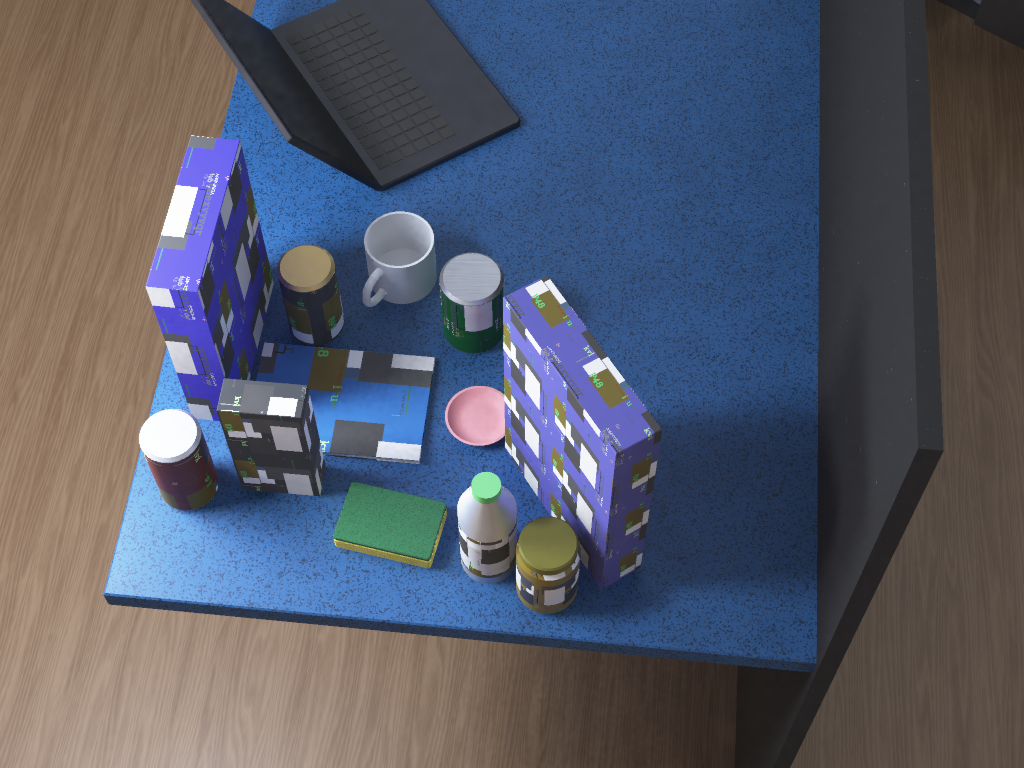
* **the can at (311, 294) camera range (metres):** 1.8
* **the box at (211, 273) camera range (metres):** 1.6
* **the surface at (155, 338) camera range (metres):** 2.8
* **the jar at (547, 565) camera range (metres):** 1.6
